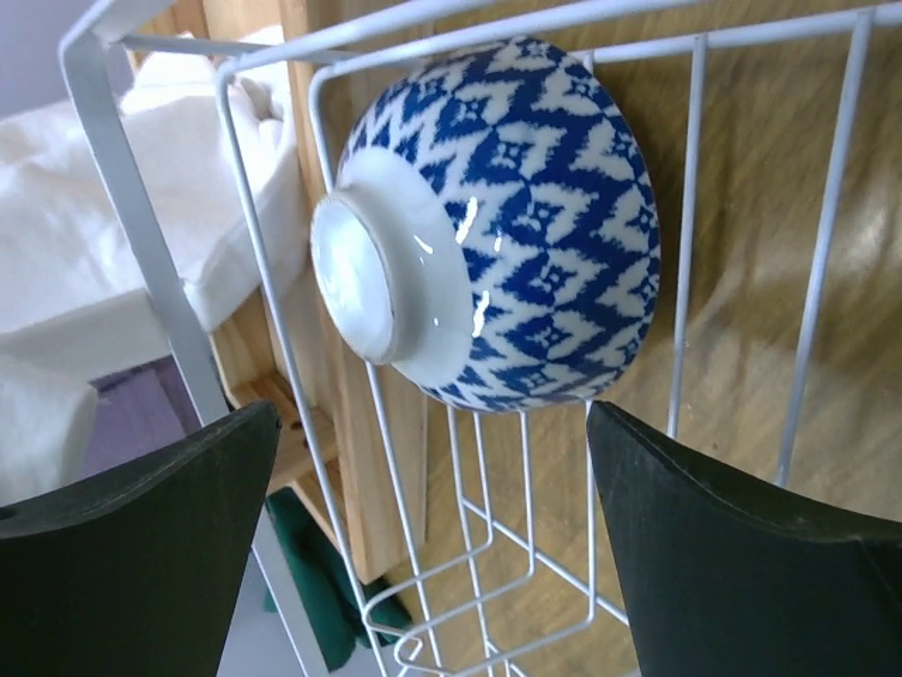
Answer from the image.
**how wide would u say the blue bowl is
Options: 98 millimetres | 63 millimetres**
98 millimetres

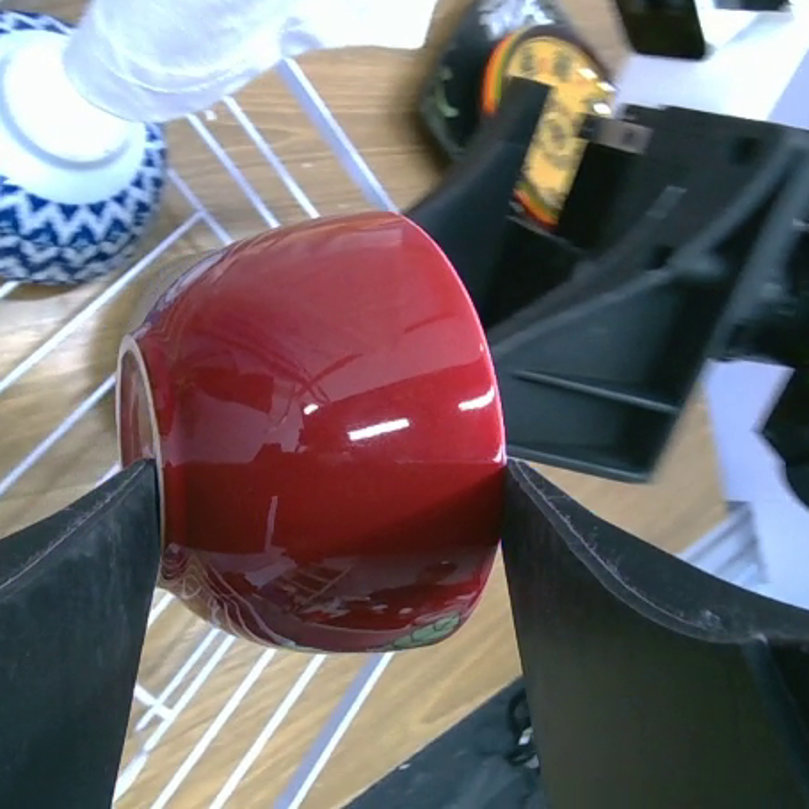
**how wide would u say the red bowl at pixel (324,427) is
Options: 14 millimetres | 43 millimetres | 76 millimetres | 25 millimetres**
76 millimetres

